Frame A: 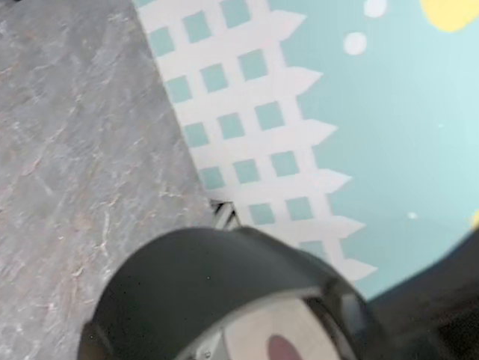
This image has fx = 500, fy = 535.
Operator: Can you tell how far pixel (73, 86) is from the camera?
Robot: 43.4 centimeters.
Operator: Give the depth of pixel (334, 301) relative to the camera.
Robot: 10.3 centimeters.
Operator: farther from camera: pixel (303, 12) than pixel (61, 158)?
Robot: Yes.
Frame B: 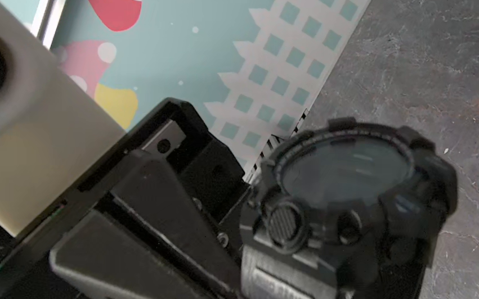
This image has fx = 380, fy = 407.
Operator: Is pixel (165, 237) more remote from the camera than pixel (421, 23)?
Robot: No.
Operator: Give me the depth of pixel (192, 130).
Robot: 16.6 centimeters.
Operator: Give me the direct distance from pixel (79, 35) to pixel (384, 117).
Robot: 48.1 centimeters.
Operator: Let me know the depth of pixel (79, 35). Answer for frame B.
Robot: 64.5 centimeters.
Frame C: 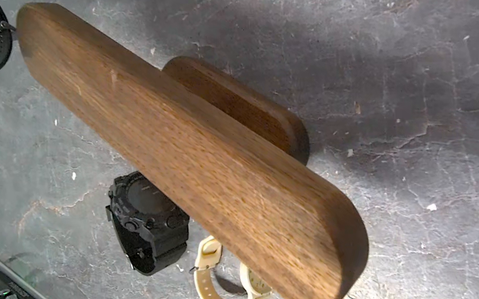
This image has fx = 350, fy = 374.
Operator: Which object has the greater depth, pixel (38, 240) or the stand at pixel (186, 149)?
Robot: Pixel (38, 240).
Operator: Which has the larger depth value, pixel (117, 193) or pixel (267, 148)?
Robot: Pixel (117, 193).
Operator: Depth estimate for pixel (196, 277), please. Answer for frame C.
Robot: 26.1 centimeters.
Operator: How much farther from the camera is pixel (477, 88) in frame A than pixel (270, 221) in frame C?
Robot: 42.5 centimeters.
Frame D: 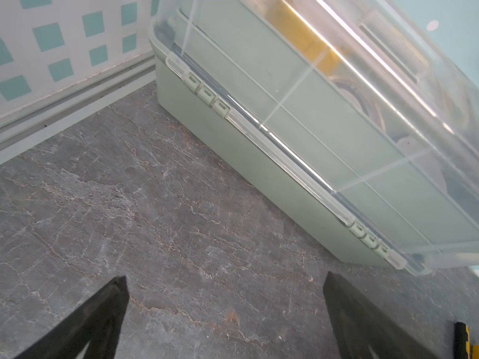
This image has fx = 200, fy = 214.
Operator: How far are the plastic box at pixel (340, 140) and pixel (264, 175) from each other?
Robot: 9.9 centimeters.
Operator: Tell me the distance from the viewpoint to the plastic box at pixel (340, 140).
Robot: 18.8 centimeters.
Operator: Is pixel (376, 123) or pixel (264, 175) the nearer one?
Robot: Pixel (376, 123).
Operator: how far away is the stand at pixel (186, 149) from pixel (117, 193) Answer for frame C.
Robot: 12.2 centimeters.
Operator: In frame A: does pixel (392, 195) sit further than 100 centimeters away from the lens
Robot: No.
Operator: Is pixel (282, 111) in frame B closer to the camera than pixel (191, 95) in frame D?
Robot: No.
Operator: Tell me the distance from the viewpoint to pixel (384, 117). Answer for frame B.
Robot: 49.2 centimeters.
